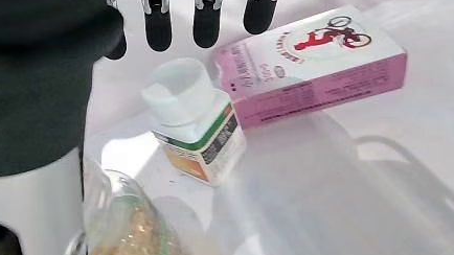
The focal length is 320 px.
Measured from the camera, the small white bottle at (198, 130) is 0.17 metres away.
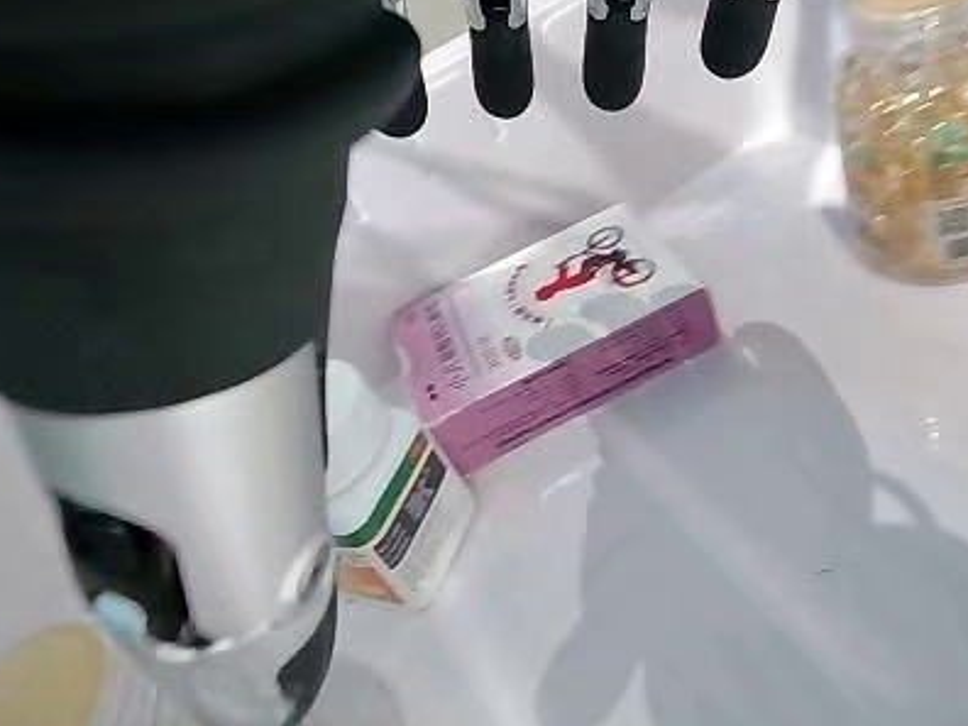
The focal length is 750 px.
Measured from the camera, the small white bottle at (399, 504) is 0.21 metres away.
